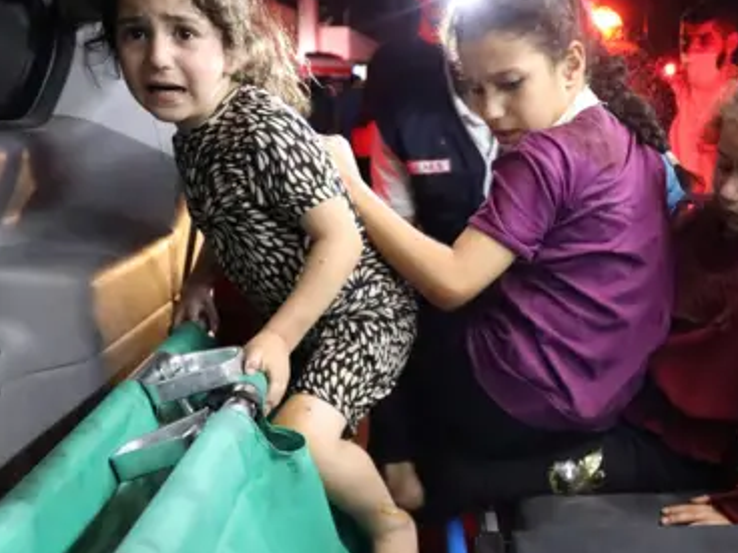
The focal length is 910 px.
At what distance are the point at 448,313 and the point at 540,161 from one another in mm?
326

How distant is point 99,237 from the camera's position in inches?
51.0

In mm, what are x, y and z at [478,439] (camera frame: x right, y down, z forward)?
(147, 219, 1214)

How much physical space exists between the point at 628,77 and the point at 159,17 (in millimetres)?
626

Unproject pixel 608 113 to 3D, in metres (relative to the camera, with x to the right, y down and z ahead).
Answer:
(0.31, -0.21, 1.13)

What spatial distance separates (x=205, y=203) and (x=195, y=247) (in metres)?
0.32

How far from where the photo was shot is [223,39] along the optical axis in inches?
44.1

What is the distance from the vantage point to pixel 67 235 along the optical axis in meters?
1.27

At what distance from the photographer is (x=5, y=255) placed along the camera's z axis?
117 cm

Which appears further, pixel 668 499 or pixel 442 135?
pixel 442 135

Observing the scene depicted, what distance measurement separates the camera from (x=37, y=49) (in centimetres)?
151

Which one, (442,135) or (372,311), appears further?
(442,135)

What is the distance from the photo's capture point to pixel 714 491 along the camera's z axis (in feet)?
3.67

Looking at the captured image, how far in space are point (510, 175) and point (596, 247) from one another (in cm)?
14

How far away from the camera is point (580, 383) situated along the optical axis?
1.12 m

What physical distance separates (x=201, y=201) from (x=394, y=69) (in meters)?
0.48

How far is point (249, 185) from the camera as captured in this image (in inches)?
42.5

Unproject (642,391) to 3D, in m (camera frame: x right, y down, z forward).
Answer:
(0.37, 0.16, 1.21)

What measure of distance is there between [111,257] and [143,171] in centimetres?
28

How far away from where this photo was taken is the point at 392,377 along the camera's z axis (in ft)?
3.91

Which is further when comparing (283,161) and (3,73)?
(3,73)
